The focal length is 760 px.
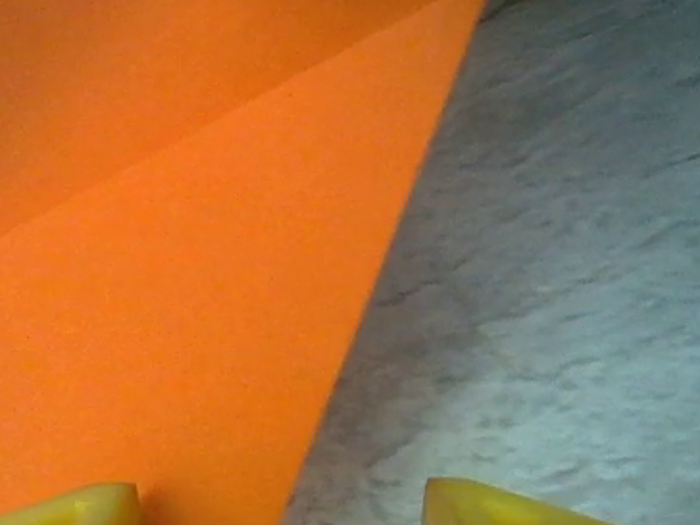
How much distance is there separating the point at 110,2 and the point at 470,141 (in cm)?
6.0

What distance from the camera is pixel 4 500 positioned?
0.361ft

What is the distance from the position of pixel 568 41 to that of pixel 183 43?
6.0cm

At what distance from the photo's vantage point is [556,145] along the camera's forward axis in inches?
4.78

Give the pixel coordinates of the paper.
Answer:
[143, 164]

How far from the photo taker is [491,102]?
0.397ft

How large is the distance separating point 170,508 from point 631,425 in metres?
0.071

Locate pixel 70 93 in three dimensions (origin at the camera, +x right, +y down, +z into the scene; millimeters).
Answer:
(-44, -26, 113)

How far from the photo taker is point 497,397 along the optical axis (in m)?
0.120

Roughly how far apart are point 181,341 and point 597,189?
68mm

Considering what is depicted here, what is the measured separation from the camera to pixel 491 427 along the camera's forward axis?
0.120 meters

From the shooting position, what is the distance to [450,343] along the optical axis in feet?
0.394

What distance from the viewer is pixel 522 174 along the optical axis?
121 millimetres

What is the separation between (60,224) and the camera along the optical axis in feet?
0.353

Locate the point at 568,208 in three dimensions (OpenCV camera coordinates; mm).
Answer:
(34, -8, 121)
